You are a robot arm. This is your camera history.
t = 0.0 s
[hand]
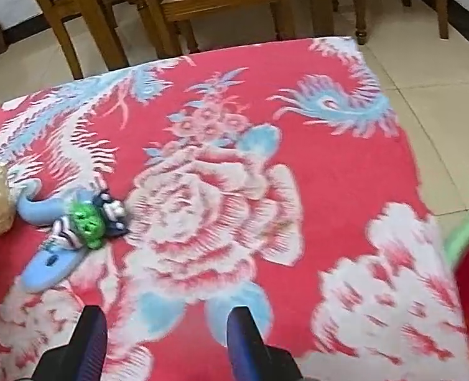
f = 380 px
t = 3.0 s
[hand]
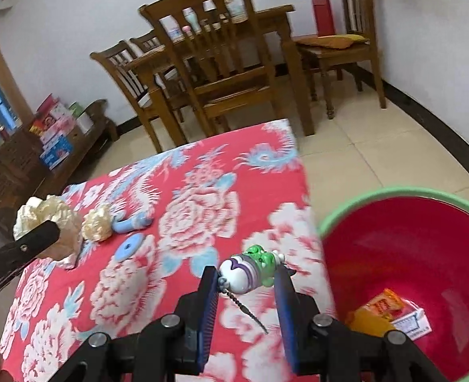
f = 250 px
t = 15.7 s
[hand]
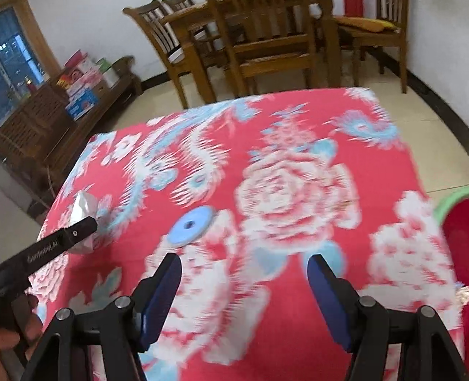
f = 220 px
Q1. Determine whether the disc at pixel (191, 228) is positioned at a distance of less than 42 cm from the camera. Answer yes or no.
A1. yes

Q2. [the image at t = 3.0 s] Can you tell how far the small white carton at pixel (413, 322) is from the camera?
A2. Depth: 29 cm.

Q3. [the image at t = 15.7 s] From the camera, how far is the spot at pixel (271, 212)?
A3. Its depth is about 19 cm.

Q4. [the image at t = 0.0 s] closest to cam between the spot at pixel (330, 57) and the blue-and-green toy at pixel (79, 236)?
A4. The nearer one is the blue-and-green toy at pixel (79, 236).

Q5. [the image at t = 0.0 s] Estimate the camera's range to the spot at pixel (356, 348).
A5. Estimated at 16 cm.

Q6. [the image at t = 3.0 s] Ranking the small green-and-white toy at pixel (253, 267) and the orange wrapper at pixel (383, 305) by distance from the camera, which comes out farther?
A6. I think the orange wrapper.

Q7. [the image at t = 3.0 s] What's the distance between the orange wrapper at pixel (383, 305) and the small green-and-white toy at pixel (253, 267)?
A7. Just about 36 cm.

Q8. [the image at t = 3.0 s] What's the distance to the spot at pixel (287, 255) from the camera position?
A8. I'd say 22 cm.

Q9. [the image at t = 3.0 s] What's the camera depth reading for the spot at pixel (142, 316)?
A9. Roughly 22 cm from the viewpoint.

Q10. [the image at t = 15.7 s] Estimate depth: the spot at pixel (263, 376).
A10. Estimated at 11 cm.

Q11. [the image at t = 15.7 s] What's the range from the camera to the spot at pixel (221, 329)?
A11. Around 14 cm.

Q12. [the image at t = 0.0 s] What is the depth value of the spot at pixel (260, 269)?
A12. I'd estimate 20 cm.

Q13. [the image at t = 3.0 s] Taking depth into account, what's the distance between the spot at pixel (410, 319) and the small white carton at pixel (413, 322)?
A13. It's about 1 cm.

